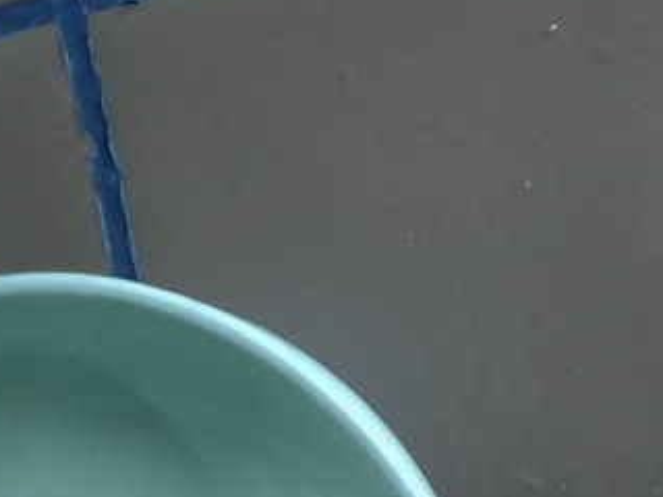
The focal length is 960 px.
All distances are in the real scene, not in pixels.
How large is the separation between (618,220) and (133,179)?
14.4 cm

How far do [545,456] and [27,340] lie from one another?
0.149m

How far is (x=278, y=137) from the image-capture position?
28.1 centimetres

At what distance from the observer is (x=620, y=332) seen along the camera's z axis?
10.29 inches

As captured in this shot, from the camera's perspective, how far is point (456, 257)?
0.271 meters

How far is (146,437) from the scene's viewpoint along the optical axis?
0.660ft

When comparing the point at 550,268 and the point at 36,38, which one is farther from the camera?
the point at 36,38

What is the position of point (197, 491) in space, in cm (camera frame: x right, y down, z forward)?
(-2.7, 4.9, 20.3)

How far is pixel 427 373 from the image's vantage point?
27.8 centimetres

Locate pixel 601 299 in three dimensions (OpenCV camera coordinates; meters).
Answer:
(0.075, 0.014, 0.262)

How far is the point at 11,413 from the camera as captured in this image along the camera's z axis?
0.652 ft

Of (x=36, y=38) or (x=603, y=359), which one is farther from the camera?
(x=36, y=38)

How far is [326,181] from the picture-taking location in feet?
0.916

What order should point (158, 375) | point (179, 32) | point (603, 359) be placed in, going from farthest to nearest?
1. point (179, 32)
2. point (603, 359)
3. point (158, 375)

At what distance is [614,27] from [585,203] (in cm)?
4.9

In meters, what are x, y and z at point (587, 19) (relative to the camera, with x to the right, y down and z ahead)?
(0.070, -0.062, 0.253)

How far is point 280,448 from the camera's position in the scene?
198 mm

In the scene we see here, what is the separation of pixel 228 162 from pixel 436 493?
0.114 metres

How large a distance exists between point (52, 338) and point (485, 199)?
0.127m

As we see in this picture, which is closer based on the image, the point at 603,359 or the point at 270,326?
the point at 603,359

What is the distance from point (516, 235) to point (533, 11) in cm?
6.2

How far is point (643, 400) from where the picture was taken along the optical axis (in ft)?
0.859

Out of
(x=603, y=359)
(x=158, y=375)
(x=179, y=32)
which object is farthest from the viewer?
(x=179, y=32)
